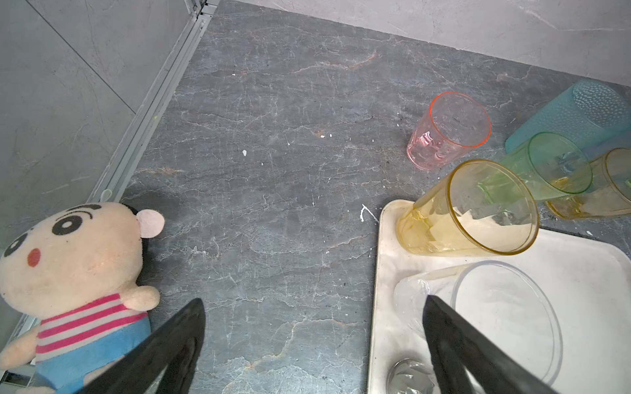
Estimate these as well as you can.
[request] From the wrist cam's point of view, where is the teal tumbler relative to the gripper's aim, horizontally and vertically?
[reply] right by 338 mm; up by 34 mm
[request] Tell me the along-axis distance from the gripper's tips to the teal tumbler.
[reply] approximately 238 mm
[request] Tell me whether the jaws would still fall short of the plush toy once pushed 70 mm along their axis. (Y/N)
[reply] Y
